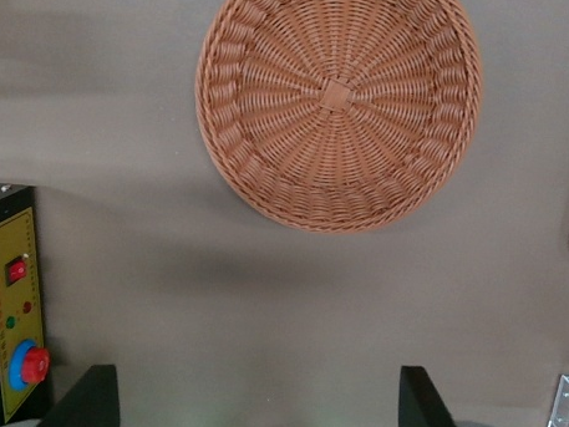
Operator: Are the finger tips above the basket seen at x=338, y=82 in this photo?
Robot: No.
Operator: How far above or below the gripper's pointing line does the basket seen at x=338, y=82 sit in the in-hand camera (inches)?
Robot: Nudge it 5 in up.
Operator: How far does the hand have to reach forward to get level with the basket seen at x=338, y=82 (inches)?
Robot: 16 in in the pointing direction.
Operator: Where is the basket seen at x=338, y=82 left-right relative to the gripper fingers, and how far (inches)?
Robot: For the basket seen at x=338, y=82: 2 in to the right.
